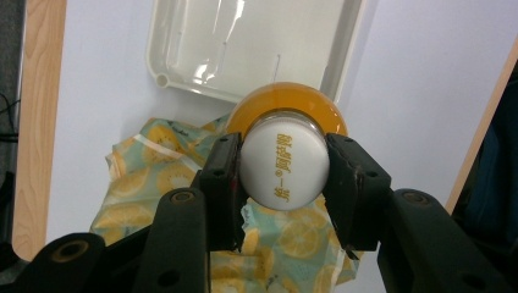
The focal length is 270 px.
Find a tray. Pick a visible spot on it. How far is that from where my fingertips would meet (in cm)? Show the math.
Where the fingertips would meet: at (281, 164), depth ≈ 11.4 cm
Tray: at (183, 78), depth ≈ 31.2 cm
Ahead = object depth - fingertip depth = 31.2 - 11.4 = 19.8 cm
Right of the fingertips ≈ -9.8 cm
Down from the fingertips ≈ -8.8 cm
Distance = √(ahead² + right² + down²) = √(19.8² + (-9.8)² + (-8.8)²) = 23.8 cm
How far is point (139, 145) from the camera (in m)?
0.28
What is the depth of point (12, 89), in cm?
104.6
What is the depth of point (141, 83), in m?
0.33
